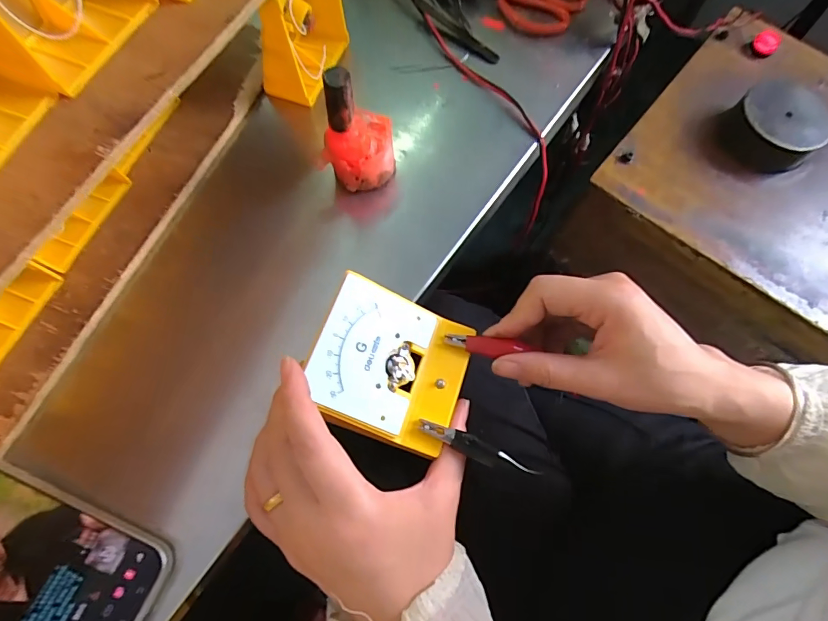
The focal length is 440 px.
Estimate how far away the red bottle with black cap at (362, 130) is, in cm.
29.2
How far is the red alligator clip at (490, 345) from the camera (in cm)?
26.4
